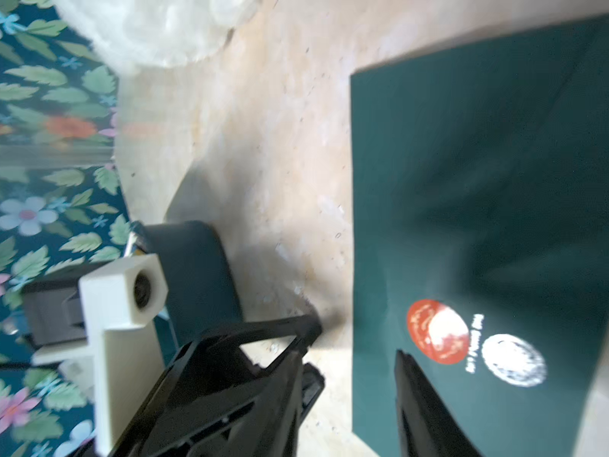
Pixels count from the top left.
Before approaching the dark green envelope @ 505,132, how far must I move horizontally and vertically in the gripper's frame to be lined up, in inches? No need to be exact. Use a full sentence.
The alignment correction needed for the dark green envelope @ 505,132 in the gripper's own frame is 2 in right and 3 in up.
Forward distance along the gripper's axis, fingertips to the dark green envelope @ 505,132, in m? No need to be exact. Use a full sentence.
Depth-wise, along the approach, the dark green envelope @ 505,132 lies in front of the fingers by 0.03 m.
